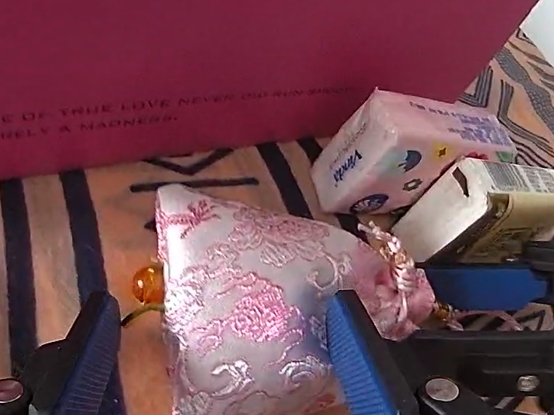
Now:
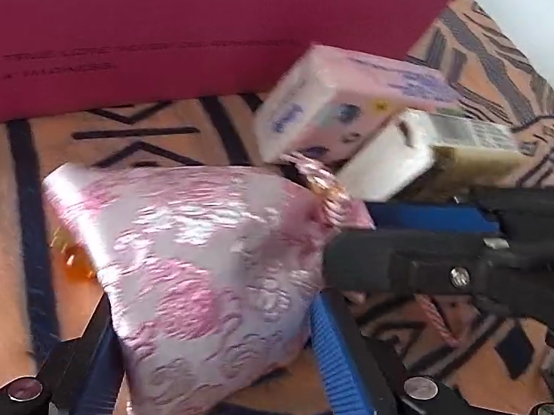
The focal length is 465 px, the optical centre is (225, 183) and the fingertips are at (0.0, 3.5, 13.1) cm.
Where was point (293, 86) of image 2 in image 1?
[354, 132]
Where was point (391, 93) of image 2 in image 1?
[450, 138]
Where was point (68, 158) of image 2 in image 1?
[127, 212]
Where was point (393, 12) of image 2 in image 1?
[451, 55]
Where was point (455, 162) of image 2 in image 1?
[509, 208]
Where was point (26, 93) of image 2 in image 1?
[81, 144]
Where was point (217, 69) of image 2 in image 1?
[278, 117]
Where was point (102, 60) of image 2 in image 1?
[162, 113]
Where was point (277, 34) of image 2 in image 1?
[337, 82]
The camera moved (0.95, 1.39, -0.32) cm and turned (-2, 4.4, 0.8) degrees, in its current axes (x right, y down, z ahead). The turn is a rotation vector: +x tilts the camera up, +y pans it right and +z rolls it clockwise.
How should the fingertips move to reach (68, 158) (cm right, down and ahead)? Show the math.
Match in image 1: (127, 212)
Lens distortion: small
Without the rotation = (127, 212) rotated by (2, -4.4, -0.8) degrees = (90, 198)
Shift in y = 198 − 158 = 40 px
Pixels from centre = 198 − 183 = 15 px
Depth = (focal length × move down − pixels from centre × move ahead) / shift = (465 × 1.39 − 15 × (-0.32)) / 40 = (646.35 − (-4.8)) / 40 = 651.15 / 40 = 16.3 cm
Right of the camera ≈ -5.7 cm
Down from the camera ≈ -0.9 cm
From the fingertips = (right, down, depth) − fingertips = (-5.7, -0.9, 16.3) − (0.0, 3.5, 13.1) = (-5.7, -4.4, 3.2) cm
If I closed now, would that point be between the fingertips? no
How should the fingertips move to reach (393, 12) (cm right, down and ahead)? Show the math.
Match in image 1: (451, 55)
Lens distortion: too large to triangulate
Estimated depth ≈ 20.2 cm
Right of the camera ≈ 8.1 cm
Down from the camera ≈ -8.2 cm
From the fingertips = (right, down, depth) − fingertips = (8.1, -8.2, 20.2) − (0.0, 3.5, 13.1) = (8.1, -11.7, 7.1) cm
If I closed now, would that point be between the fingertips? no
